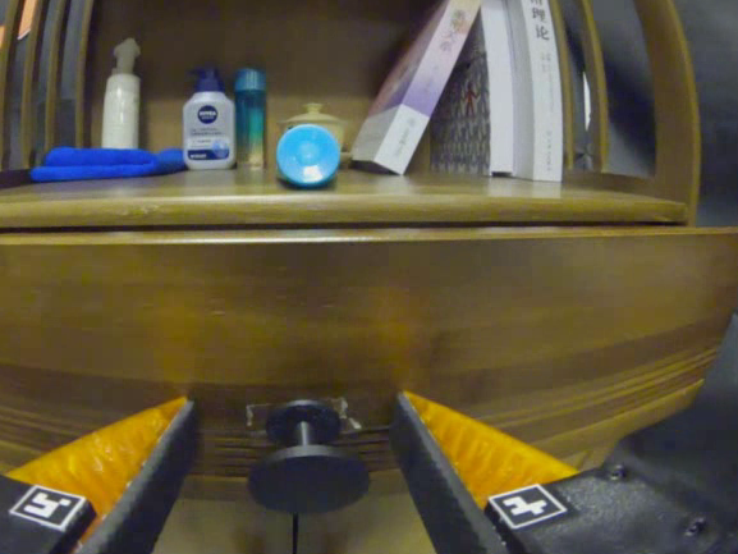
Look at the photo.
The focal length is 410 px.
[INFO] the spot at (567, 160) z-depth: 35 cm
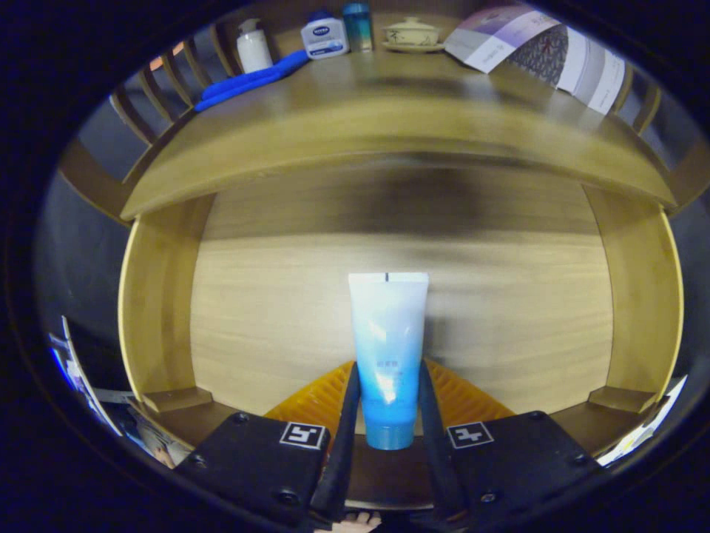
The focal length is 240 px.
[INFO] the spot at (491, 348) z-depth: 16 cm
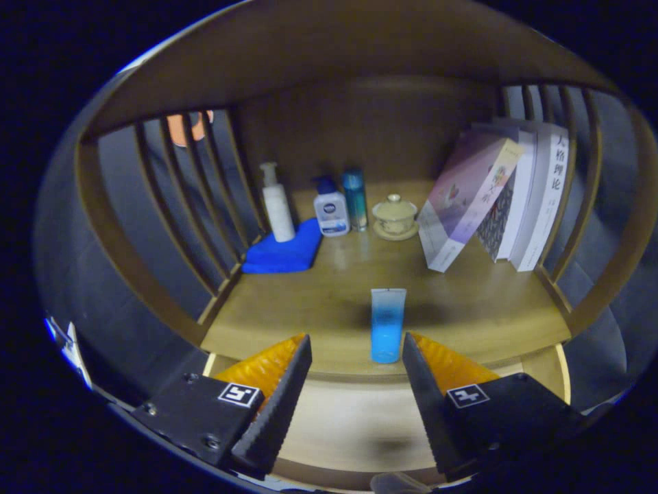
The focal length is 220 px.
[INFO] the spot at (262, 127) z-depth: 36 cm
